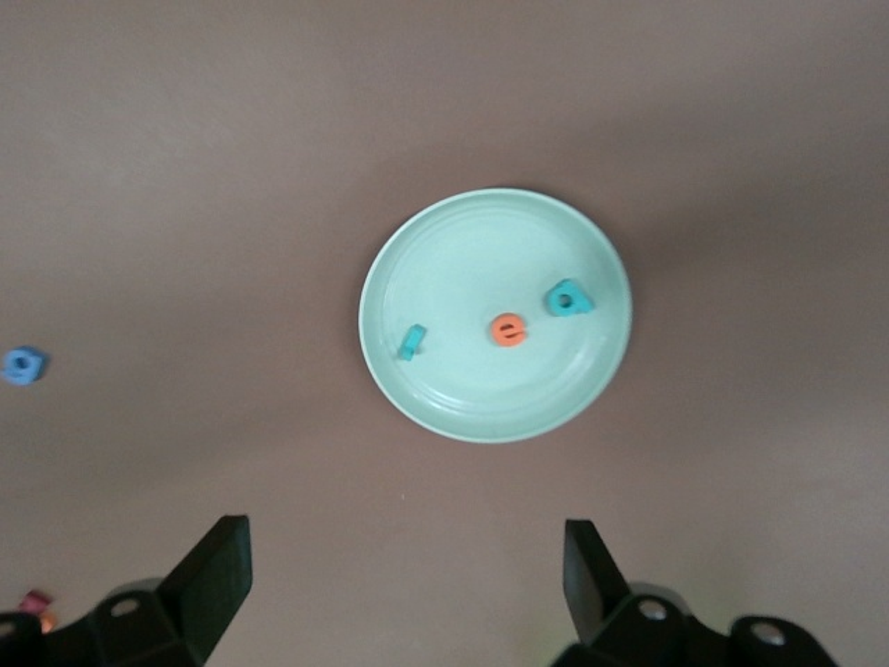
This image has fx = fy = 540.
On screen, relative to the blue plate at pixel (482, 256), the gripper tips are lower.
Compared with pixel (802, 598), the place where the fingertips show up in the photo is higher.
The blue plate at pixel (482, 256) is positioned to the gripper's right.
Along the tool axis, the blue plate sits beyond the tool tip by 242 mm.
